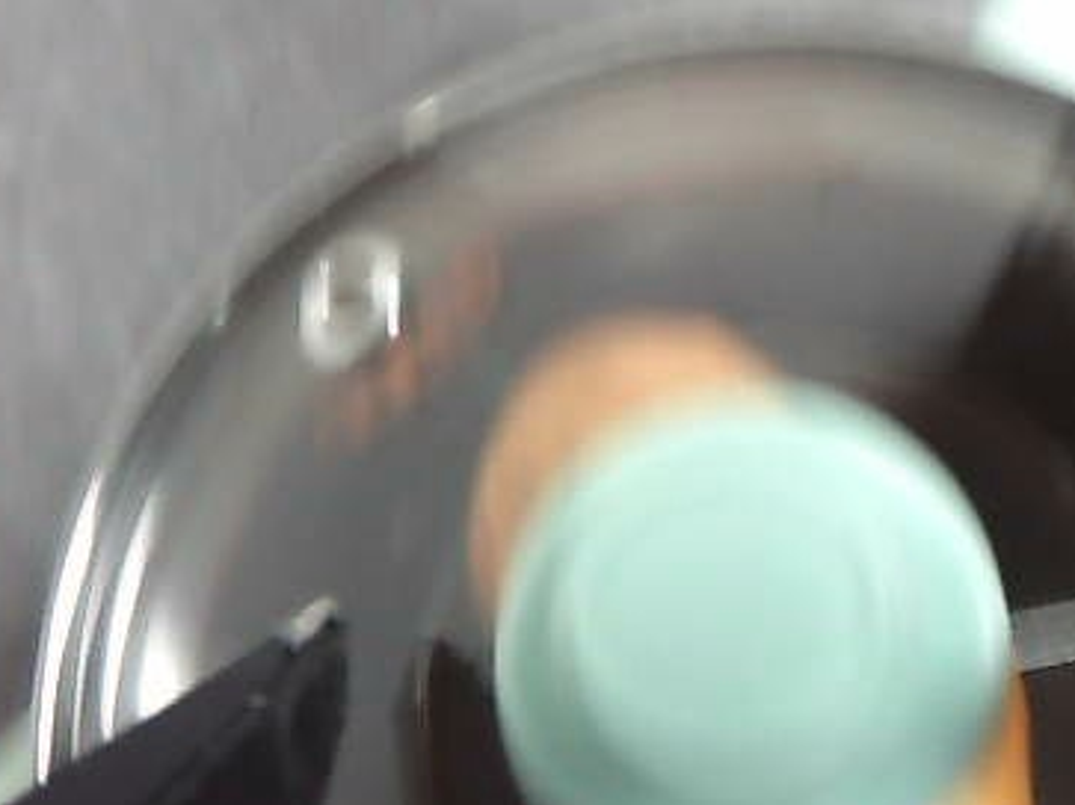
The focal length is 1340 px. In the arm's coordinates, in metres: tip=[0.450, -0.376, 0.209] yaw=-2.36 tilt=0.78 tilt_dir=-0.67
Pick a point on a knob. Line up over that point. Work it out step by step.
Knob: at (753, 640)
Spot straight below the gripper: (749, 650)
Gap right in the picture: about 0.001 m
Gap up in the picture: about -0.001 m
Picture right, in the arm's axes = (cos(yaw), sin(yaw)) = (cos(-2.36), sin(-2.36)) = (-0.710, -0.704)
Picture up, in the arm's axes = (-sin(yaw), cos(yaw)) = (0.704, -0.710)
Move = gap right * picture right + gap up * picture up = 0.001 * (-0.710, -0.704) + (-0.001) * (0.704, -0.710) = (-0.001, 0.000) m
Goal = tip + move = (0.450, -0.376) + (-0.001, 0.000) = (0.449, -0.376) m
Distance to move = sqrt((-0.001)^2 + 0.000^2) = 0.001 m
Lined up before moving (within 0.02 m)? 0.001 < 0.02, so yes
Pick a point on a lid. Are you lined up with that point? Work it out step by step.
Lid: at (744, 211)
Spot straight below the gripper: (749, 650)
Gap right in the picture: about -0.004 m
Gap up in the picture: about 0.064 m
Picture right, in the arm's axes = (cos(yaw), sin(yaw)) = (cos(-2.36), sin(-2.36)) = (-0.710, -0.704)
Picture up, in the arm's axes = (-sin(yaw), cos(yaw)) = (0.704, -0.710)
Move = gap right * picture right + gap up * picture up = -0.004 * (-0.710, -0.704) + 0.064 * (0.704, -0.710) = (0.048, -0.043) m
Goal = tip + move = (0.450, -0.376) + (0.048, -0.043) = (0.498, -0.419) m
Distance to move = sqrt(0.048^2 + (-0.043)^2) = 0.064 m
Lined up (within 0.02 m)? 0.064 >= 0.02, so no
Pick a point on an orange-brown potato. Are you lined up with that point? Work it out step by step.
Orange-brown potato: at (614, 392)
Spot straight below the gripper: (749, 650)
Gap right in the picture: about -0.021 m
Gap up in the picture: about 0.039 m
Picture right, in the arm's axes = (cos(yaw), sin(yaw)) = (cos(-2.36), sin(-2.36)) = (-0.710, -0.704)
Picture up, in the arm's axes = (-sin(yaw), cos(yaw)) = (0.704, -0.710)
Move = gap right * picture right + gap up * picture up = -0.021 * (-0.710, -0.704) + 0.039 * (0.704, -0.710) = (0.042, -0.013) m
Goal = tip + move = (0.450, -0.376) + (0.042, -0.013) = (0.492, -0.389) m
Distance to move = sqrt(0.042^2 + (-0.013)^2) = 0.044 m
Lined up (within 0.02 m)? 0.044 >= 0.02, so no
